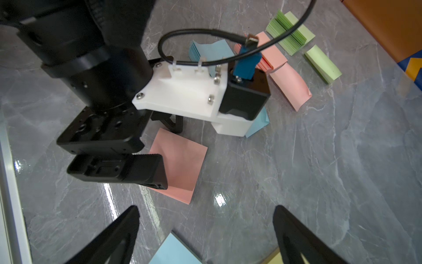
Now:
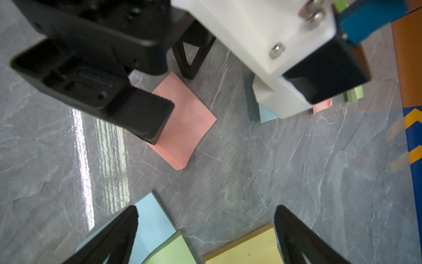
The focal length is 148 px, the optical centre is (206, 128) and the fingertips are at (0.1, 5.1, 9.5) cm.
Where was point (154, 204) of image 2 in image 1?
[176, 243]
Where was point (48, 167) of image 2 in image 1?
[88, 236]
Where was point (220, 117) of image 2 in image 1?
[211, 145]
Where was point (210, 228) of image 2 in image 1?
[235, 252]
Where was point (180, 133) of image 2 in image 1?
[185, 172]
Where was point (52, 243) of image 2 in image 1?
out of view
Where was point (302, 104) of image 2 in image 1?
[245, 122]
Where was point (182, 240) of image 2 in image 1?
out of view
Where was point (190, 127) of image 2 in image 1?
[191, 164]
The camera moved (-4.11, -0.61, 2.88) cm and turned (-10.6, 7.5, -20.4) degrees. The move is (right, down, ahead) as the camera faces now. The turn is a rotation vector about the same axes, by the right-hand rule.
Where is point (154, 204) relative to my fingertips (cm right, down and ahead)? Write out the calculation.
Match in image 1: (176, 243)
Lens distortion: small, but non-square pixels can throw off triangulation
Depth ≈ 16.2 cm
Right of the camera ≈ -5.7 cm
Down from the camera ≈ 7.8 cm
Offset = (right, down, depth) - fingertips = (-5.7, 7.8, 16.2) - (0.1, 5.1, 9.5) = (-5.8, 2.7, 6.7) cm
Would closing now pinch that exact spot? no
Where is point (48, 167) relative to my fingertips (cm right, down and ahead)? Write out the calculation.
Match in image 1: (88, 236)
Lens distortion: small, but non-square pixels can throw off triangulation
Depth ≈ 14.3 cm
Right of the camera ≈ -15.3 cm
Down from the camera ≈ 3.5 cm
Offset = (right, down, depth) - fingertips = (-15.3, 3.5, 14.3) - (0.1, 5.1, 9.5) = (-15.4, -1.6, 4.8) cm
Would closing now pinch that exact spot? no
